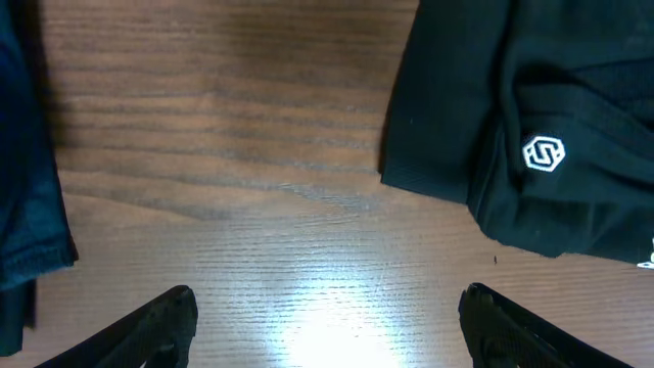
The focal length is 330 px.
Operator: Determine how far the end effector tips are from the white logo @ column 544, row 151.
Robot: Roughly 134 mm
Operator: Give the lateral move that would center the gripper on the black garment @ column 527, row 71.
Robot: Right: 106 mm
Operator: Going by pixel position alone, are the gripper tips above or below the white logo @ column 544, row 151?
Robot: Below
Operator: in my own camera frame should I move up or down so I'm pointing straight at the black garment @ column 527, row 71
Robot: Up
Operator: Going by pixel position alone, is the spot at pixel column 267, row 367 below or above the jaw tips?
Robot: Below
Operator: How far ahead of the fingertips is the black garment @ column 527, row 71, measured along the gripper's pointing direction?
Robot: Roughly 114 mm
